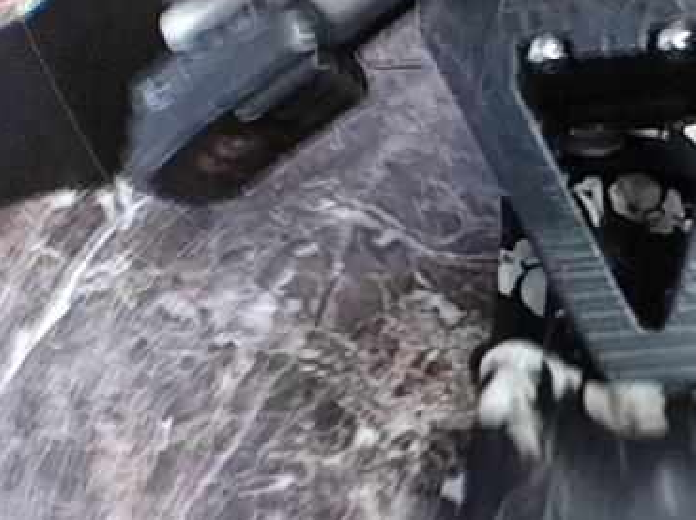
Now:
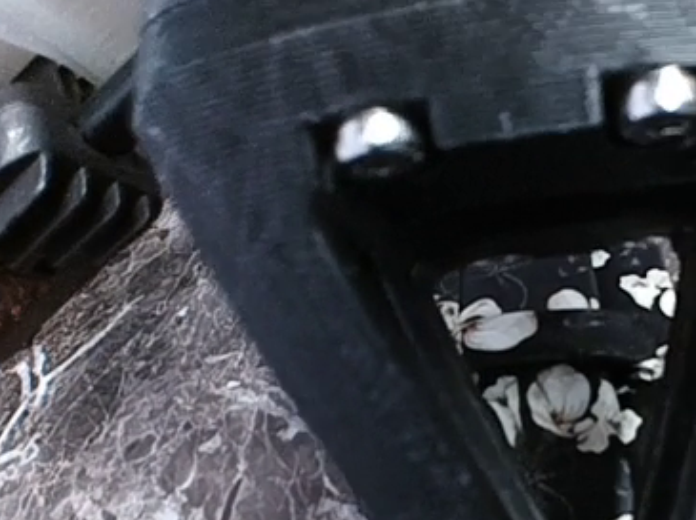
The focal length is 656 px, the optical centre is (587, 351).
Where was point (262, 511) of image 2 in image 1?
[357, 300]
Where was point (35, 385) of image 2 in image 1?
[122, 213]
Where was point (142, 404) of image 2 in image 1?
[238, 221]
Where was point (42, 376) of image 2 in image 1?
[130, 205]
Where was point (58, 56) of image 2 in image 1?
moved
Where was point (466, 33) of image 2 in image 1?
moved
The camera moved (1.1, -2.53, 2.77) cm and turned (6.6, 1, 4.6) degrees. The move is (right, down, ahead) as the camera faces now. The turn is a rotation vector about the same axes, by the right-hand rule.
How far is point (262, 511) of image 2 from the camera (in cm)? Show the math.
In image 1: (357, 300)
Lens distortion: too large to triangulate
Depth by eye: about 13.0 cm
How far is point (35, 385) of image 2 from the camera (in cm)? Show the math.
In image 1: (122, 213)
Lens distortion: too large to triangulate
Depth by eye: about 16.2 cm
